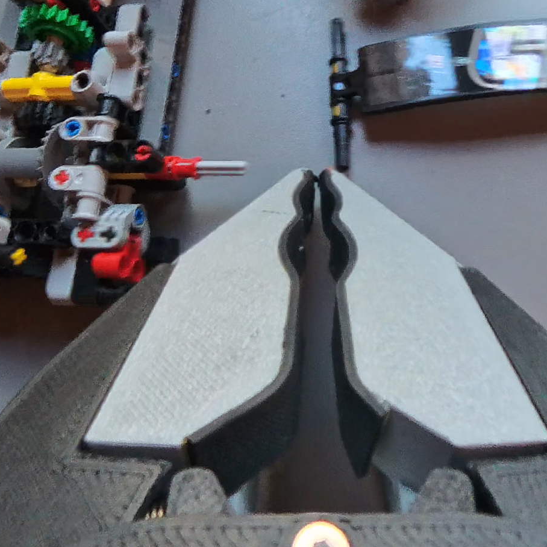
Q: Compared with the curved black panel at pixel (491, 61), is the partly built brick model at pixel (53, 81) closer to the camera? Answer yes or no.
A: no
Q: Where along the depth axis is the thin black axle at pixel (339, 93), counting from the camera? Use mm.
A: about 153 millimeters
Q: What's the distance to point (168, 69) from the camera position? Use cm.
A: about 16.7 centimeters
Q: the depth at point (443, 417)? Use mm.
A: about 69 millimeters
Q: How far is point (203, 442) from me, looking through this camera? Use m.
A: about 0.068 meters
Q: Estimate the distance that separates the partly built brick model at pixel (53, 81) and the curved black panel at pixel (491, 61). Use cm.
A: about 13.7 centimeters
